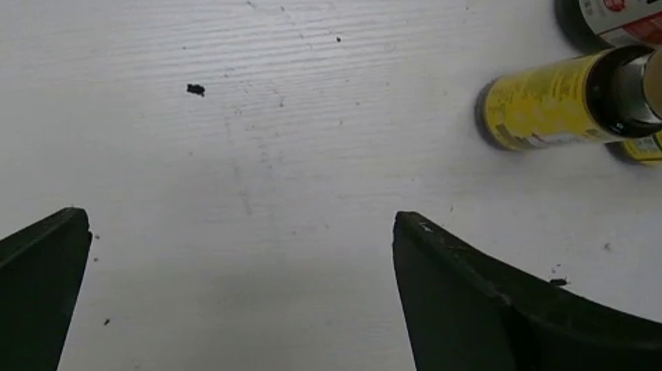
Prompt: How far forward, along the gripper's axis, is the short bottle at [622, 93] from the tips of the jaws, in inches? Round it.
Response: 3 in

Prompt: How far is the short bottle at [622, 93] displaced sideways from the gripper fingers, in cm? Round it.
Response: 14 cm right

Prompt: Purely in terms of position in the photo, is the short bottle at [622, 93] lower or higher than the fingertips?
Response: higher

